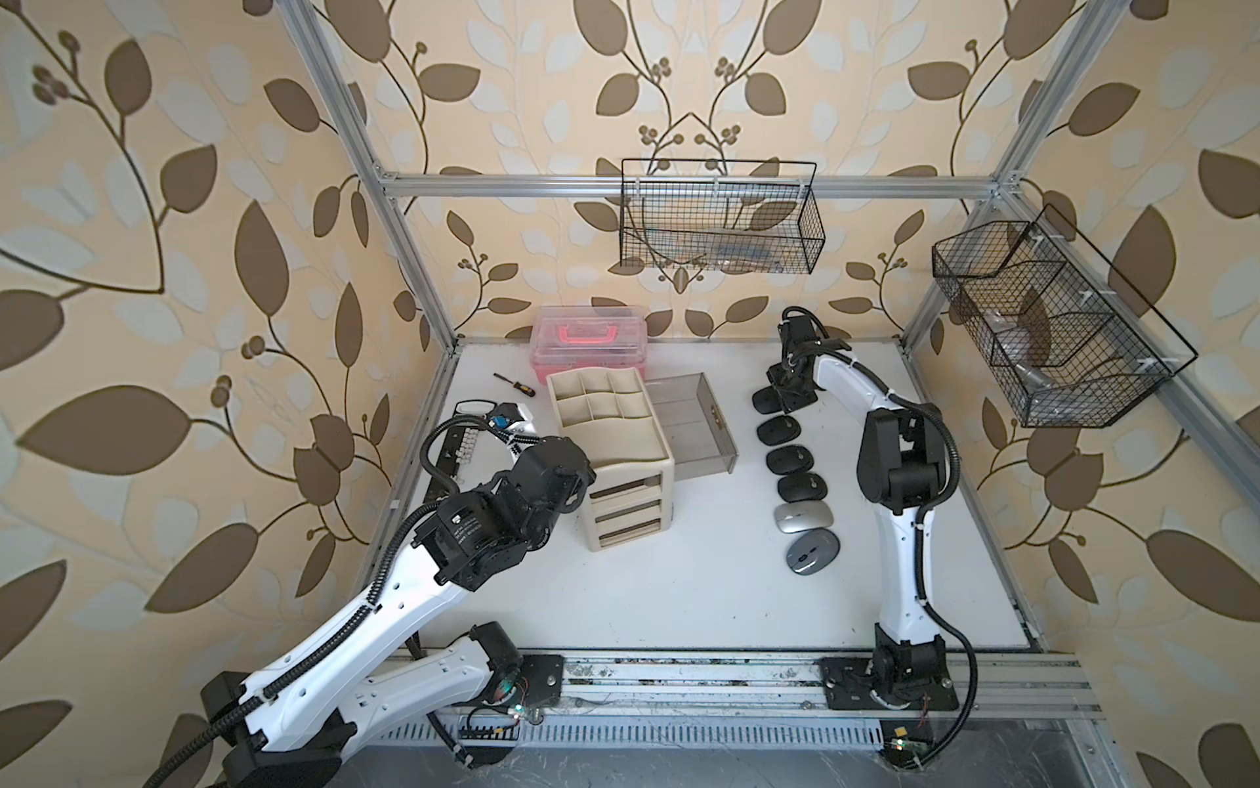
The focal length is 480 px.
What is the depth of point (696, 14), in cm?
75.2
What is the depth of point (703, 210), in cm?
96.5
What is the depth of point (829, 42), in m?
0.776
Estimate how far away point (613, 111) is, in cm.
85.5
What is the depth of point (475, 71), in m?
0.810
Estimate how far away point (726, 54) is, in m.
0.792
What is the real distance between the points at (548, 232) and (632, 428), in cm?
50.5
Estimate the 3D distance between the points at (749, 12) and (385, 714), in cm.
104.5
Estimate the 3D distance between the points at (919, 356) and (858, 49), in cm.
75.1
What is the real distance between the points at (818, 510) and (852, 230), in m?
0.588
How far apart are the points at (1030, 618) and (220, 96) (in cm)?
147.4
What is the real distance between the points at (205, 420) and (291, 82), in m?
0.537
